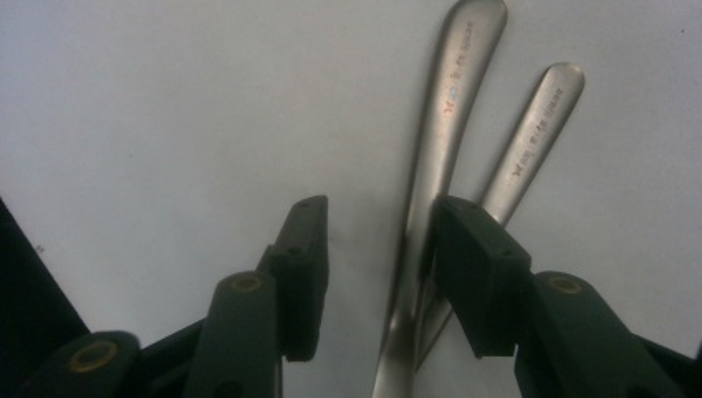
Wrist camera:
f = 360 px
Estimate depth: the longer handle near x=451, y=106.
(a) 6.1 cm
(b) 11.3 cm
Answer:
(b) 11.3 cm
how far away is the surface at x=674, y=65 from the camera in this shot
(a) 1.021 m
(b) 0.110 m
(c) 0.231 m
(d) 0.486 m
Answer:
(b) 0.110 m
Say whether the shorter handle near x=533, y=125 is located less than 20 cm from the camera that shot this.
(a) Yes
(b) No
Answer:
(a) Yes
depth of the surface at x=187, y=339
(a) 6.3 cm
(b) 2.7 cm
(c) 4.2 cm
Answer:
(a) 6.3 cm
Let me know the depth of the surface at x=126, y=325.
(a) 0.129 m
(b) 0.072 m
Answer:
(a) 0.129 m
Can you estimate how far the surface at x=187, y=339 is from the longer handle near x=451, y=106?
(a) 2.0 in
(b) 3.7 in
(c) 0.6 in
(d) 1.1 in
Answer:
(b) 3.7 in
